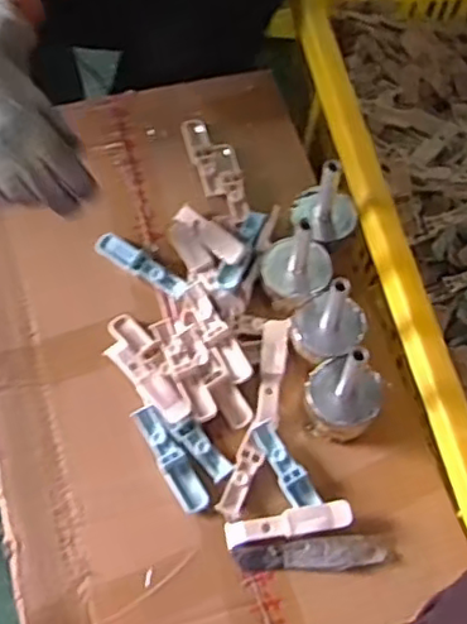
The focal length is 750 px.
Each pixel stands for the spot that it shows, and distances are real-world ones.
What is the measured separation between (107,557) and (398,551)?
23.1cm

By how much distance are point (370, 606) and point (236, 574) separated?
10.7cm

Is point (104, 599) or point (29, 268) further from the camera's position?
point (29, 268)

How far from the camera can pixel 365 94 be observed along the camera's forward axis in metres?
0.900

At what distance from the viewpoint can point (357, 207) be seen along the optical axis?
0.673m

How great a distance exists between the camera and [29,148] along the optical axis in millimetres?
597

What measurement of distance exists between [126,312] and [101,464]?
138 millimetres

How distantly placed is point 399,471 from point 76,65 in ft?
2.749

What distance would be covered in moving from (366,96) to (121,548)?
596 mm

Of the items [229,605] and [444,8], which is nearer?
[229,605]

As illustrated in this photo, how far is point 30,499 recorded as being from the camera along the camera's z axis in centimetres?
58.4

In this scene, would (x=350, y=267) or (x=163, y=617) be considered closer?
(x=163, y=617)

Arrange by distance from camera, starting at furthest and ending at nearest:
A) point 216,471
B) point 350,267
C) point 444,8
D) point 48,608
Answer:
point 444,8 > point 350,267 > point 216,471 > point 48,608

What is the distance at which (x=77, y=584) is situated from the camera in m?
0.557

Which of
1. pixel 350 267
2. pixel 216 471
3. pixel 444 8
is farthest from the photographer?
pixel 444 8

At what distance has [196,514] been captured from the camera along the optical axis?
1.927 ft

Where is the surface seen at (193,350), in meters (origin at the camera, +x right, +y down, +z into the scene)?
(-0.034, 0.033, 0.635)

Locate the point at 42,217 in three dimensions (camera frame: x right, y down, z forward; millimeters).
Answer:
(-177, -86, 702)

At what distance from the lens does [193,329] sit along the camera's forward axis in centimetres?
64.0

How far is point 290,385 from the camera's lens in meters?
0.646

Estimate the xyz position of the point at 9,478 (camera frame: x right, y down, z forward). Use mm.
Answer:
(-179, 133, 589)

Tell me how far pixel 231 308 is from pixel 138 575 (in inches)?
9.27

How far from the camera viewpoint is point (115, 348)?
64.4 cm
